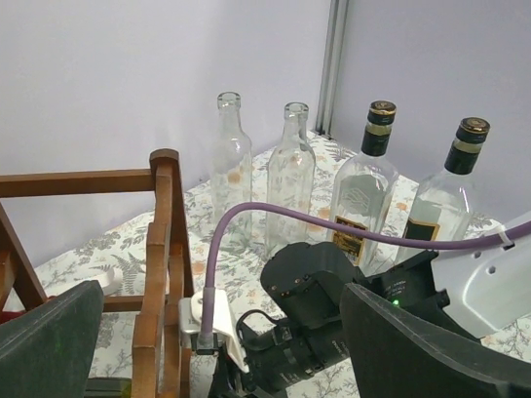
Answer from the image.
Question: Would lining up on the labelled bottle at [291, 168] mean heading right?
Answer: yes

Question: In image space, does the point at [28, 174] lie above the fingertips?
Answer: Yes.

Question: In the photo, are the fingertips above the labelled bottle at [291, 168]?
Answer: No.

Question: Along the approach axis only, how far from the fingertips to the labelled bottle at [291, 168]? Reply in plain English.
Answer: Along the tool axis, the labelled bottle at [291, 168] sits beyond the tool tip by 34.0cm.

